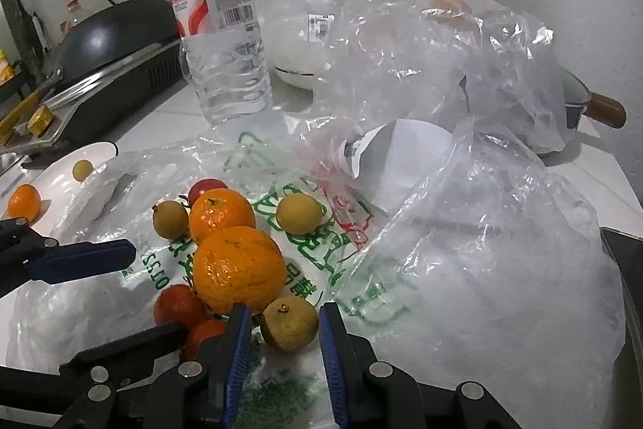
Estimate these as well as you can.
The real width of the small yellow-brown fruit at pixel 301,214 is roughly 2.5 cm.
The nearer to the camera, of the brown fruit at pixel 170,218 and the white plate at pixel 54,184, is the brown fruit.
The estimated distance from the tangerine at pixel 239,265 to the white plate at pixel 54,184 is 31.0 cm.
